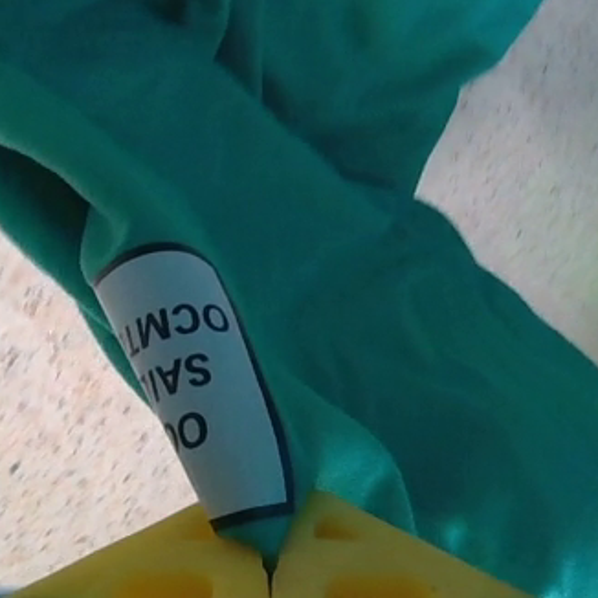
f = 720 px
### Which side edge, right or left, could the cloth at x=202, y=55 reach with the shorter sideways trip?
left

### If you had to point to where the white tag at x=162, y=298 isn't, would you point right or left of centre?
right

